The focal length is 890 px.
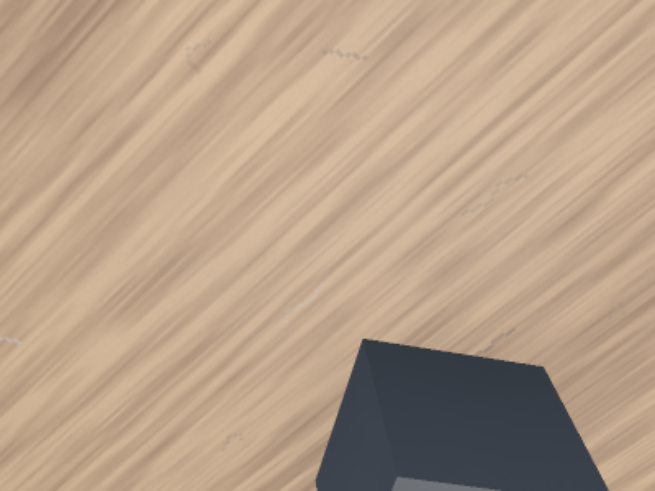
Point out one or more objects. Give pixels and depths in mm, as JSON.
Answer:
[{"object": "block", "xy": [469, 481], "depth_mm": 125}]

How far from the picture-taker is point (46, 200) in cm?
13.1

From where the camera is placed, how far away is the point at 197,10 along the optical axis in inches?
4.74

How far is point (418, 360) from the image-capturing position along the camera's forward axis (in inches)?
5.84

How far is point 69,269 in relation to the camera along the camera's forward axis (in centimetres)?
13.7

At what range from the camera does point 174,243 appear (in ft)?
0.450

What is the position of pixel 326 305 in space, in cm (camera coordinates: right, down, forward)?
(0.0, 1.0, 14.6)

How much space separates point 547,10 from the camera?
12.6 centimetres

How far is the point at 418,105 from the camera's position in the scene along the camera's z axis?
0.131 m

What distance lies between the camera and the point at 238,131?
0.130 metres

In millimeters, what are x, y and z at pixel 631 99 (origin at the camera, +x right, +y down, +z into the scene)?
(44, -21, 134)
